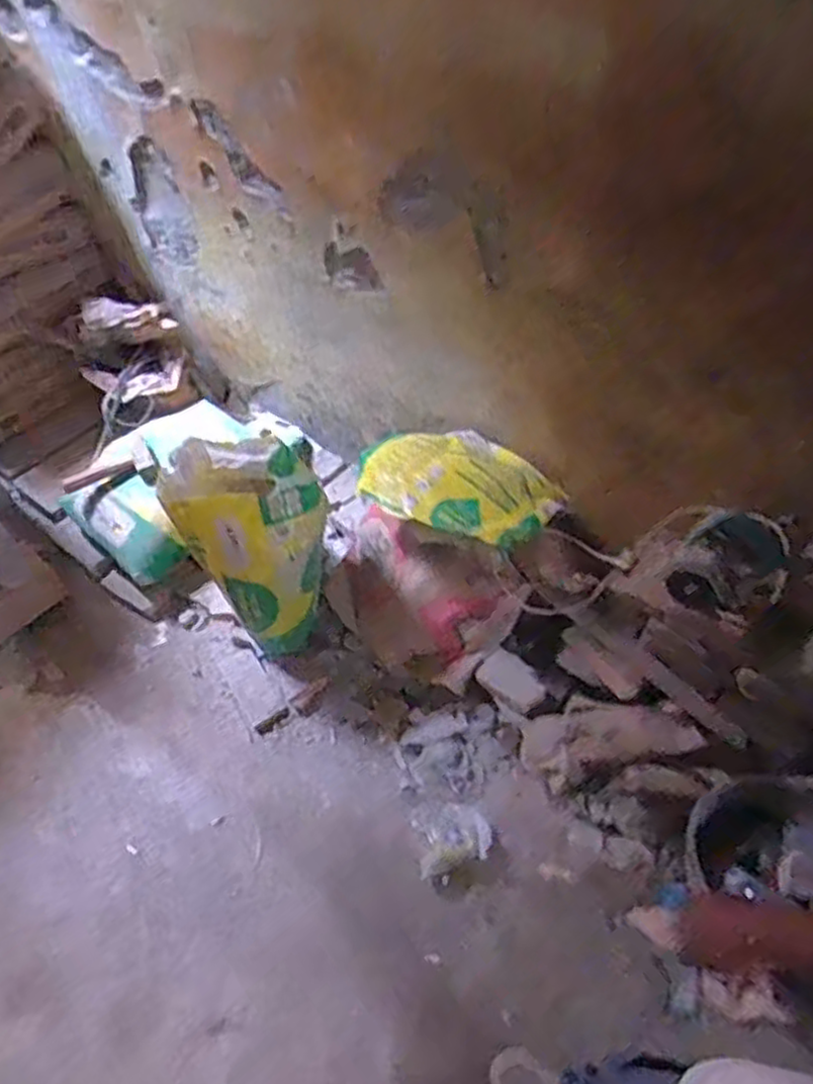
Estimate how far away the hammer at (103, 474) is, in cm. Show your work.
Edges: (67, 493), (151, 448)
True size across the view ≈ 23.6 cm
Size in pixels = √((151 − 67)² + (493 − 448)²) = 95 px
Focal length ≈ 720 px
Depth = focal length × true size / size in pixels = 720 × 23.6 / 95 = 178.9 cm
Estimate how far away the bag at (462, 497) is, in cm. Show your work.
Edges: (369, 450), (563, 512)
True size across the view ≈ 42.2 cm
Size in pixels = √((563 − 369)² + (512 − 450)²) = 204 px
Depth = focal length × true size / size in pixels = 720 × 42.2 / 204 = 148.9 cm
